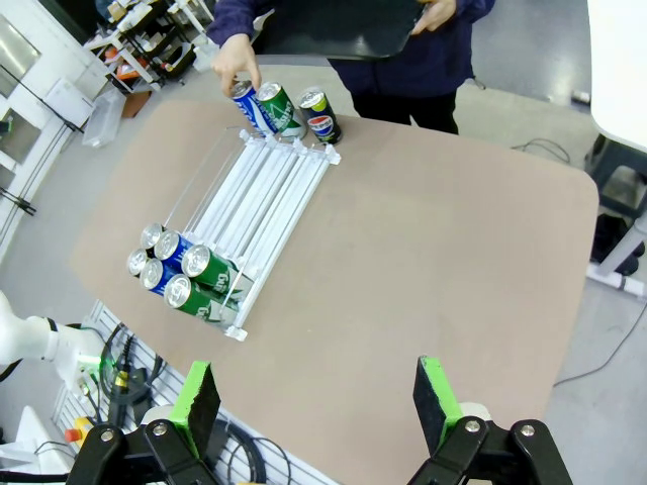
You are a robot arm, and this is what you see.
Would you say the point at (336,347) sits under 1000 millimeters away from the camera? Yes.
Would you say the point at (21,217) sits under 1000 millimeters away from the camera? No.
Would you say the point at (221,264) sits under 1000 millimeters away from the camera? Yes.
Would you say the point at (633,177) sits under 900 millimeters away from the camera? No.
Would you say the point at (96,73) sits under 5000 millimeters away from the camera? Yes.
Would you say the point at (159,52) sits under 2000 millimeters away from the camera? No.
